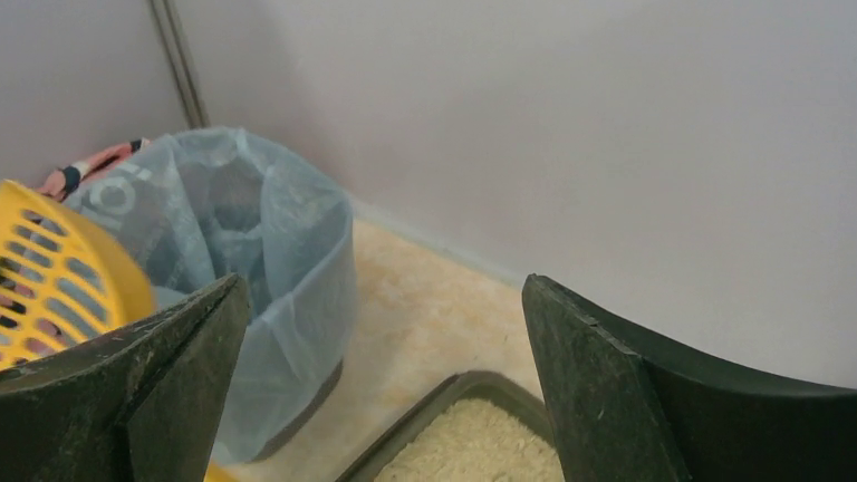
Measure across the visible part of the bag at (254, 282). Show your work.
Physical size ≈ 30.5 cm
Edge pixels: (169, 136), (317, 390)
Size in the image = sqrt((317 - 169)^2 + (390 - 136)^2) = 294 px
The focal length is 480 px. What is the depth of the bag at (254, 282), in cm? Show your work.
Distance from the camera = focal length * physical size / size in the image = 480 * 30.5 / 294 = 49.8 cm
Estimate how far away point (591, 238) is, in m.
0.684
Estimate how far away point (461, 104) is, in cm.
65.7
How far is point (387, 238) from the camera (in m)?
0.847
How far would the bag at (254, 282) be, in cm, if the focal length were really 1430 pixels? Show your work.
Distance from the camera = focal length * physical size / size in the image = 1430 * 30.5 / 294 = 148.4 cm
